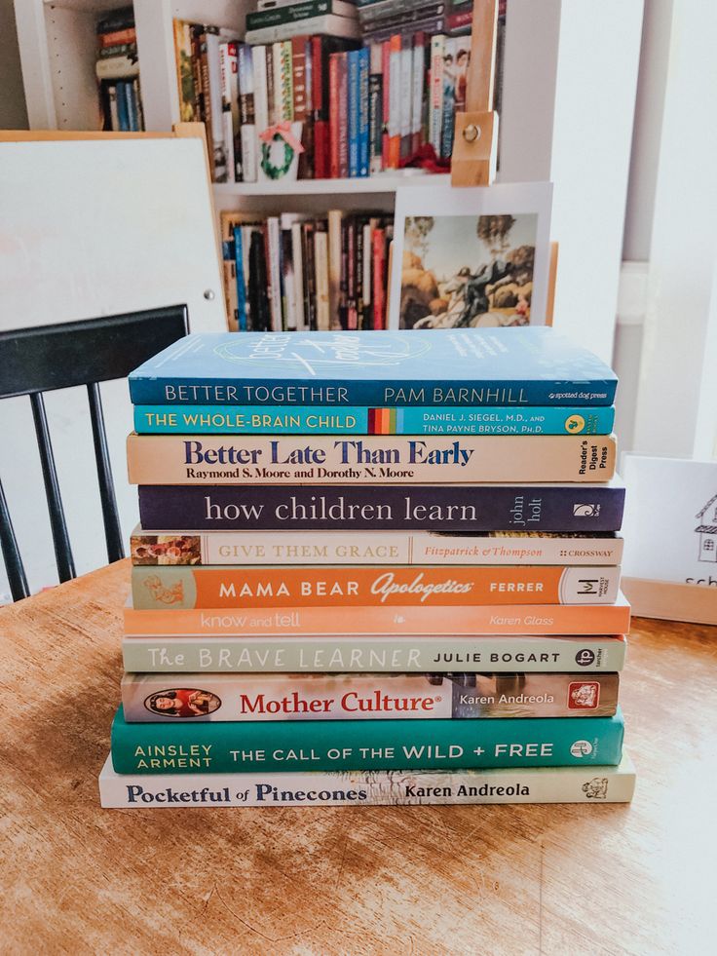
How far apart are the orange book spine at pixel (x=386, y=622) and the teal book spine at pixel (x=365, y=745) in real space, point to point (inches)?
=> About 2.1 inches.
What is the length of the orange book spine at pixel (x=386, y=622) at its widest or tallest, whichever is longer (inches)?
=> About 8.2 inches.
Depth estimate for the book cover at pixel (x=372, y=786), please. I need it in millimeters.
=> About 482 millimeters.
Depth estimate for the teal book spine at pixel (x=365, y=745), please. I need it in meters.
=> About 0.482 meters.
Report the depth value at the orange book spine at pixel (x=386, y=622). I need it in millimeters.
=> About 480 millimeters.
